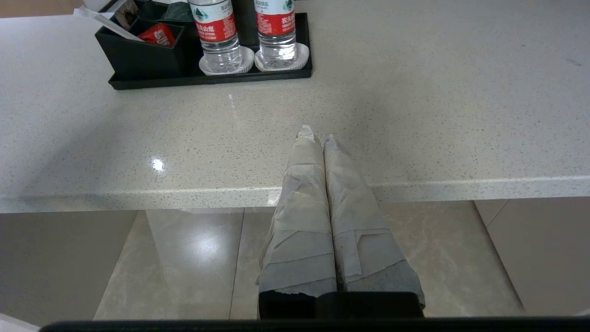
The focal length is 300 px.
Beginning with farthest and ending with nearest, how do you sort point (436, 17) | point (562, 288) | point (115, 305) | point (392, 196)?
point (115, 305)
point (562, 288)
point (436, 17)
point (392, 196)

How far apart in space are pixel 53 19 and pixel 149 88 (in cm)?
44.2

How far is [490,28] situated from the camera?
0.577 meters

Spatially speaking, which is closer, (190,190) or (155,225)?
(190,190)

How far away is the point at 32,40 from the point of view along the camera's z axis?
63.1cm

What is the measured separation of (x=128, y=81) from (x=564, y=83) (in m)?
0.691

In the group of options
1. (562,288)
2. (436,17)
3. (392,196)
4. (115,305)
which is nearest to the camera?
(392,196)

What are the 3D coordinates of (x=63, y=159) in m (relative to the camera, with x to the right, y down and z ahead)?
(-0.314, -0.012, 0.399)

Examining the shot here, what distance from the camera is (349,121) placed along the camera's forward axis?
1.381 feet

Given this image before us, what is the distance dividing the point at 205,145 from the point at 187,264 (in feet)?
3.104

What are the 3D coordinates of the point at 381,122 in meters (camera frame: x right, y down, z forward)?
(0.121, -0.064, 0.416)

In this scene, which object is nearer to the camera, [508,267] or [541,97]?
[541,97]

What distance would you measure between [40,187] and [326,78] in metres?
0.428

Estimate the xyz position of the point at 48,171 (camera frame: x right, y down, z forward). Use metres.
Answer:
(-0.324, 0.004, 0.387)

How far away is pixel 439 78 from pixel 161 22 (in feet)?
1.575

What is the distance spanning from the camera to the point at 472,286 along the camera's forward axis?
1.077 m

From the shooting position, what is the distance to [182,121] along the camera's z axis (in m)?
0.442

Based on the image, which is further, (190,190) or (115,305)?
(115,305)

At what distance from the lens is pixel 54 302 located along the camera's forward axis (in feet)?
3.059

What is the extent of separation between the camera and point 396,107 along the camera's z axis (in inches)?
17.18

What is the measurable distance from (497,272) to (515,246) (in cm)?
18.5

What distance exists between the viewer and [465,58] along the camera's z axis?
510 mm

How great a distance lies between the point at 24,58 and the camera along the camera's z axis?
0.582 m
